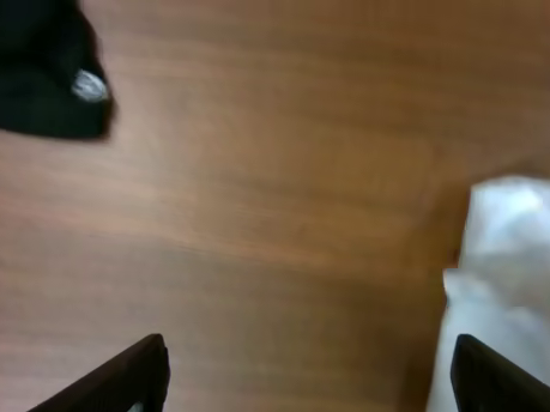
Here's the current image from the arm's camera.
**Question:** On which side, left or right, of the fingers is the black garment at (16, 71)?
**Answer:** left

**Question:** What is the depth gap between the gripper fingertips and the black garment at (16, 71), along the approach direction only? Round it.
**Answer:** ~17 cm

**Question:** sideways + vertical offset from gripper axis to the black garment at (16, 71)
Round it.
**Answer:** left 17 cm and up 5 cm

